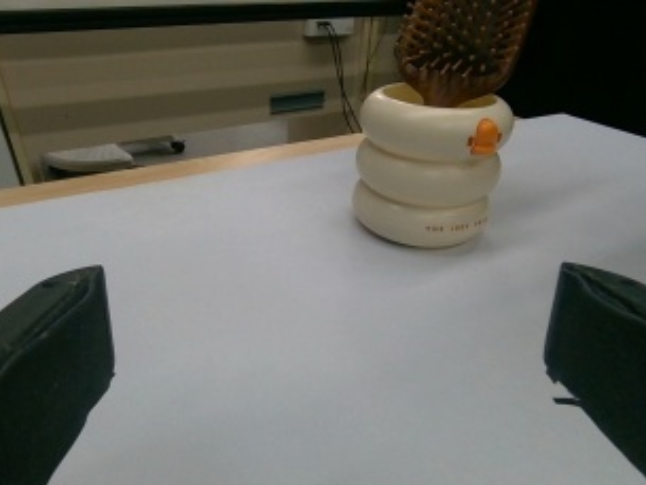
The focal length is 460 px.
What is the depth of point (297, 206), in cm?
39.1
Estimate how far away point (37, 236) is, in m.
0.35
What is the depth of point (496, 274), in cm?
30.7
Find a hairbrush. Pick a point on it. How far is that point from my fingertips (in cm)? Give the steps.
Where the fingertips would meet: at (319, 284), depth ≈ 11.4 cm
Hairbrush: at (462, 37), depth ≈ 30.4 cm
Ahead = object depth - fingertip depth = 30.4 - 11.4 = 19.0 cm
Right of the fingertips ≈ 11.2 cm
Down from the fingertips ≈ -15.2 cm
Distance = sqrt(ahead^2 + right^2 + down^2) = sqrt(19.0^2 + 11.2^2 + (-15.2)^2) = 26.8 cm
